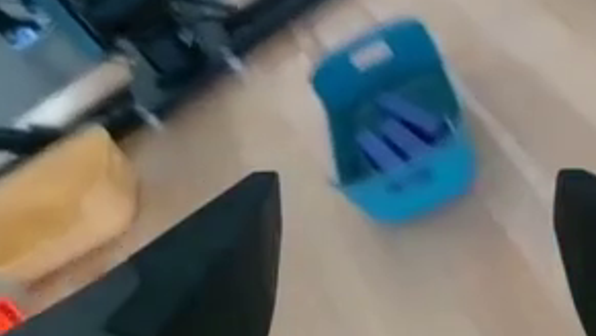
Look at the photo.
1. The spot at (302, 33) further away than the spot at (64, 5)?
no
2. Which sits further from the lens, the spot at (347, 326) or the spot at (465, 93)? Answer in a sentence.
In this photo, of the spot at (465, 93) and the spot at (347, 326), the more distant one is the spot at (465, 93).
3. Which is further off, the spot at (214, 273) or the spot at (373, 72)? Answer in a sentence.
Of the spot at (214, 273) and the spot at (373, 72), the camera is farther from the spot at (373, 72).
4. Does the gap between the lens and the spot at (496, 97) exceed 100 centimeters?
no
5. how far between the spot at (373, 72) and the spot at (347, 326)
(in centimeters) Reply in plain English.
Straight-line distance, the spot at (373, 72) to the spot at (347, 326): 20.8 centimeters.
